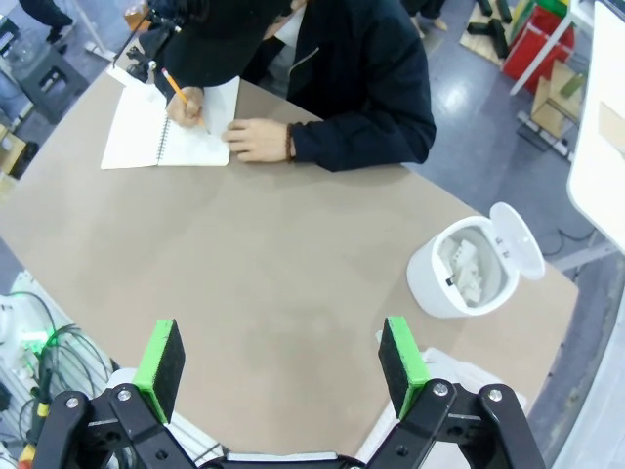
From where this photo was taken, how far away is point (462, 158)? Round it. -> Approximately 65 inches
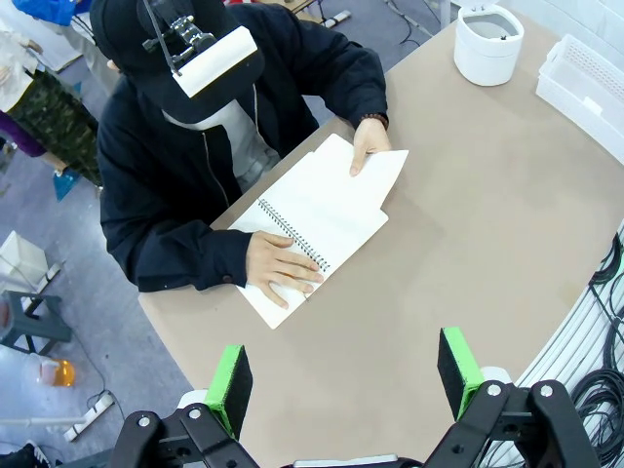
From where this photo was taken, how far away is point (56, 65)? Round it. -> Approximately 99 inches
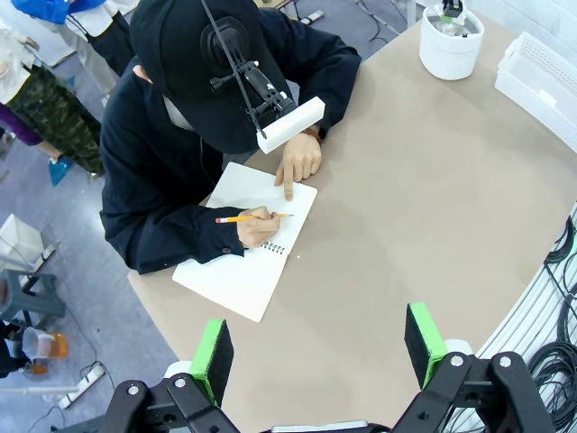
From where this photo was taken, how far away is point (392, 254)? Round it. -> Approximately 22 inches
